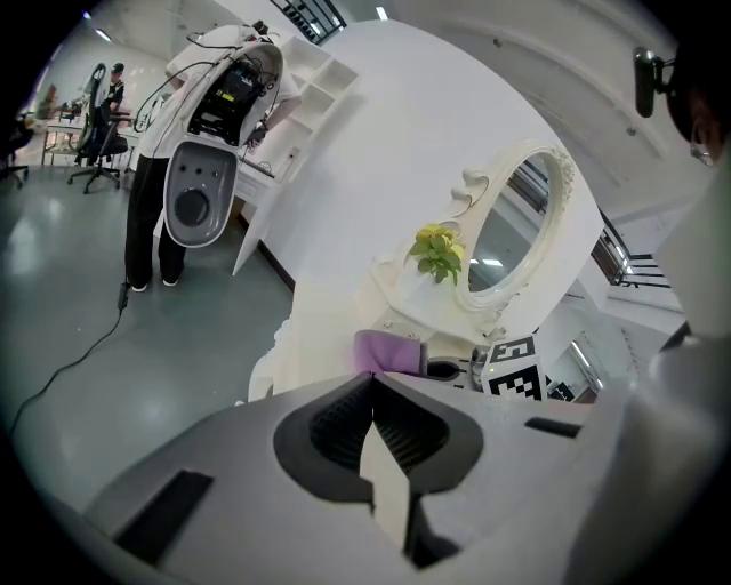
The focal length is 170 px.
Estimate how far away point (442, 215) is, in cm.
35.5
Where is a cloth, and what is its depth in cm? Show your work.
Position in the image: (390, 352)
Edges: (353, 349), (427, 355)
Size in the image = √((427 − 353)² + (355 − 349)²) = 74 px
Real size ≈ 11.2 cm
Distance from the camera = focal length × real size / size in the image = 170 × 11.2 / 74 = 25.7 cm
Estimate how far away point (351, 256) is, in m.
1.336
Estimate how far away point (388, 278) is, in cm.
35.3
